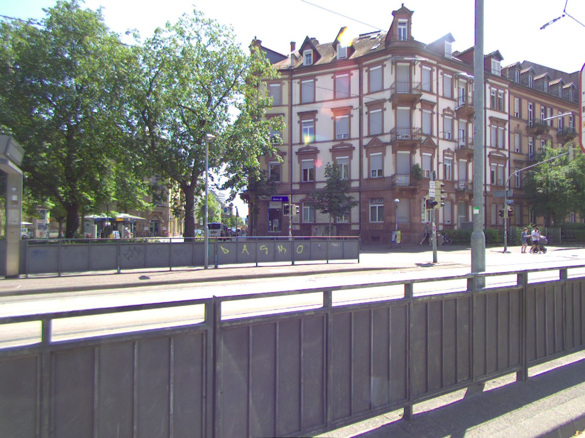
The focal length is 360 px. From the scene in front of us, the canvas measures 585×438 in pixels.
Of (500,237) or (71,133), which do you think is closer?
(71,133)

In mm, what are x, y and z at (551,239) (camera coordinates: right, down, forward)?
(23432, 1766, 32033)

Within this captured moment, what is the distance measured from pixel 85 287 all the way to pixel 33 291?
962 mm

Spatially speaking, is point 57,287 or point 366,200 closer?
point 57,287

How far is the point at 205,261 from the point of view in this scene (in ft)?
37.7

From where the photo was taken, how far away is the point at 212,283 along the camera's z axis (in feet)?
30.6

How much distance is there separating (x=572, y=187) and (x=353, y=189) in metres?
20.8

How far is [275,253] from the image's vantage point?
12813 millimetres

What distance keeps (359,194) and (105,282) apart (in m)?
25.5

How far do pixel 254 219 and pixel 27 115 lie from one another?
55.2ft

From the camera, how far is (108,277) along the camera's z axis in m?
9.01

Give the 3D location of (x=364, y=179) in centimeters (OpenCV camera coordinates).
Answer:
(630, -331, 3142)

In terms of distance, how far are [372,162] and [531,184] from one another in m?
16.1

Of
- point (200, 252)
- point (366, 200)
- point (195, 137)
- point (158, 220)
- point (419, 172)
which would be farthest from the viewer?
point (158, 220)

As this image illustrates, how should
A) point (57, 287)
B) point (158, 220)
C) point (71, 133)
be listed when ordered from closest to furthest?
point (57, 287)
point (71, 133)
point (158, 220)

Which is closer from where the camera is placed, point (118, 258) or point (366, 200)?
point (118, 258)

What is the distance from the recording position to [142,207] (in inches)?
2042

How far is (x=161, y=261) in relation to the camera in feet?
36.1

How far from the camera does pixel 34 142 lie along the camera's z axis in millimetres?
19453

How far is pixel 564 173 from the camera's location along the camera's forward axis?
32628 mm

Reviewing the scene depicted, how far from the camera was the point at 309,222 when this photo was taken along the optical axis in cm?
3302

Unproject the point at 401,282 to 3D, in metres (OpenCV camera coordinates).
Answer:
(2.86, 1.61, 9.40)

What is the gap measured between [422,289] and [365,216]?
76.7 ft
